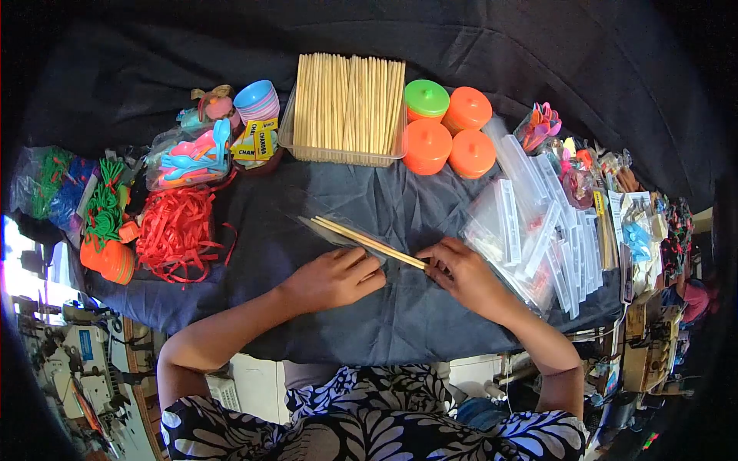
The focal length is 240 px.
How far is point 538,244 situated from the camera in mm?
342

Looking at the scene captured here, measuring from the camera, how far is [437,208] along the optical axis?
0.375 m

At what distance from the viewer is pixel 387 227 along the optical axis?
360 mm

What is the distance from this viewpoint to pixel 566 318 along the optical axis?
323 millimetres

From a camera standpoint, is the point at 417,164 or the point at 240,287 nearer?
the point at 240,287

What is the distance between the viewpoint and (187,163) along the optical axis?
30.5 cm

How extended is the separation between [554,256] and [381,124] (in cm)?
39.7

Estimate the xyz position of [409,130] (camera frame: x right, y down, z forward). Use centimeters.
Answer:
(6.5, -16.3, 34.8)

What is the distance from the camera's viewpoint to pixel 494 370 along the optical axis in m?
0.956

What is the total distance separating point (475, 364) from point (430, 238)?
3.209 feet

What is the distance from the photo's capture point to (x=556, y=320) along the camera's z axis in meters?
0.321

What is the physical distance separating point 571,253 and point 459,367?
863 mm

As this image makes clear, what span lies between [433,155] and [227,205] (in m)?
0.352

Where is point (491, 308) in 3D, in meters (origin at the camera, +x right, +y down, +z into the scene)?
(0.154, 0.095, 0.259)

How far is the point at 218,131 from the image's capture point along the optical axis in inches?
12.91

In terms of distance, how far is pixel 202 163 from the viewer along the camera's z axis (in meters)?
0.328

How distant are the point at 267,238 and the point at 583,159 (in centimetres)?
75.0

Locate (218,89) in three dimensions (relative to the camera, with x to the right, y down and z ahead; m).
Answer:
(-0.265, -0.254, 0.299)

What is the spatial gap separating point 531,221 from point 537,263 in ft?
0.268

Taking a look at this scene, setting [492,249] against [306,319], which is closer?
[306,319]
